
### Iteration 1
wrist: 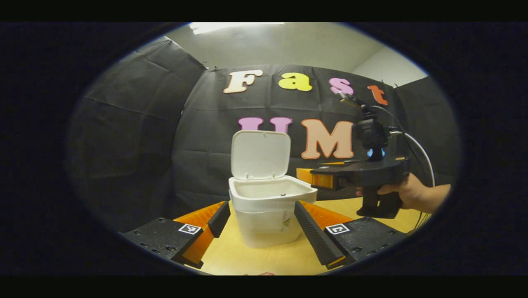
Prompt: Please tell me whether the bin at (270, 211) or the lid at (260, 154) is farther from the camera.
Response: the lid

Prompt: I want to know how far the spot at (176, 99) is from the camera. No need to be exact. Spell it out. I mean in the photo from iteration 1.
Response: six hundred ninety-two millimetres


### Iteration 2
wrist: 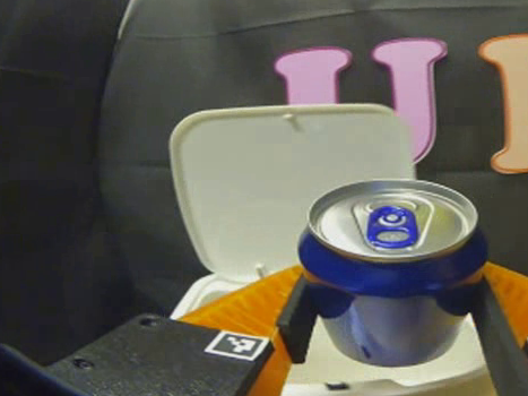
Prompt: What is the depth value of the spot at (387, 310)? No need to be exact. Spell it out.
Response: one hundred eight millimetres


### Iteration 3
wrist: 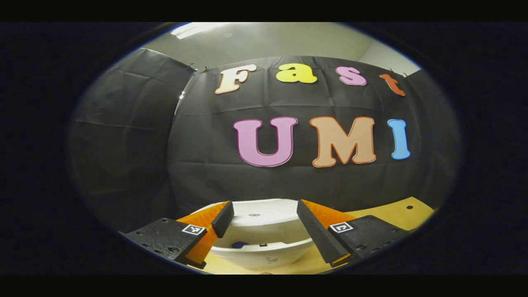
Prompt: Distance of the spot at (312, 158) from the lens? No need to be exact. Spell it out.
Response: five hundred seventy millimetres

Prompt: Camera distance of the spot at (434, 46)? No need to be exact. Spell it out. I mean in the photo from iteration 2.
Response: four hundred eighty-one millimetres


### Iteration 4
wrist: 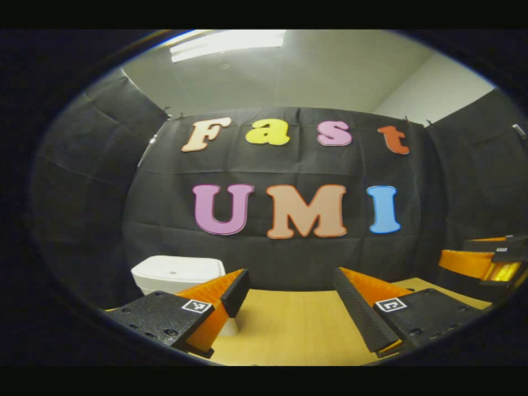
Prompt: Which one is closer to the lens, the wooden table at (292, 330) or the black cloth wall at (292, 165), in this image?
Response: the wooden table

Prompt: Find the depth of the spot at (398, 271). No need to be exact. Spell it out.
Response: five hundred thirty-three millimetres

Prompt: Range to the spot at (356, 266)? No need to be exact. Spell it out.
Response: six hundred seventeen millimetres

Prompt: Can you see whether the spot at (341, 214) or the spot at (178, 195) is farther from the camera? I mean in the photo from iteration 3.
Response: the spot at (178, 195)

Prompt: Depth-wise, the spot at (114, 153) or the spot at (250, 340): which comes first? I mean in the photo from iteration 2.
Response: the spot at (250, 340)

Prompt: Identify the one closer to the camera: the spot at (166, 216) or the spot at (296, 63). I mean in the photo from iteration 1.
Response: the spot at (166, 216)

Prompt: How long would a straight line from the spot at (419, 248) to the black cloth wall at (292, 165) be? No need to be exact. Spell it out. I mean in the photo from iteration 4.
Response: seven hundred fifty-three millimetres

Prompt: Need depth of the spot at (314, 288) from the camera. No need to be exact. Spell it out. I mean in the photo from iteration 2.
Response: one hundred thirty millimetres

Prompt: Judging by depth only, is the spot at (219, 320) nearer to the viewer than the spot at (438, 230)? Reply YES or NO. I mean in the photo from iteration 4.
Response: YES

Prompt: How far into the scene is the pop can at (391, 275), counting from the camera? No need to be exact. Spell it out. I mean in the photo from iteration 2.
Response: one hundred three millimetres

